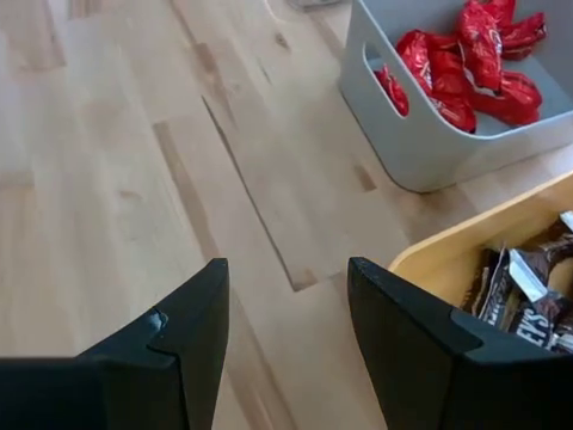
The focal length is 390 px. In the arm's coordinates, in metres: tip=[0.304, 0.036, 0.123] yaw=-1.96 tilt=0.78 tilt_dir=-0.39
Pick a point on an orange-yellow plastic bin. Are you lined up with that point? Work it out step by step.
Orange-yellow plastic bin: pixel (449, 269)
Spot straight below the gripper: (278, 337)
Error right in the picture ≈ 0.109 m
Error up in the picture ≈ 0.042 m
Picture right, in the arm's axes = (cos(yaw), sin(yaw)) = (cos(-1.96), sin(-1.96)) = (-0.379, -0.925)
Picture up, in the arm's axes = (-sin(yaw), cos(yaw)) = (0.925, -0.379)
Move = error right · picture right + error up · picture up = 0.109 · (-0.379, -0.925) + 0.042 · (0.925, -0.379) = (-0.002, -0.117) m
New position = tip + move = (0.304, 0.036) + (-0.002, -0.117) = (0.302, -0.081) m
Length of the move = √((-0.002)² + (-0.117)²) = 0.117 m
Lined up (within 0.02 m)? 0.117 ≥ 0.02, so no
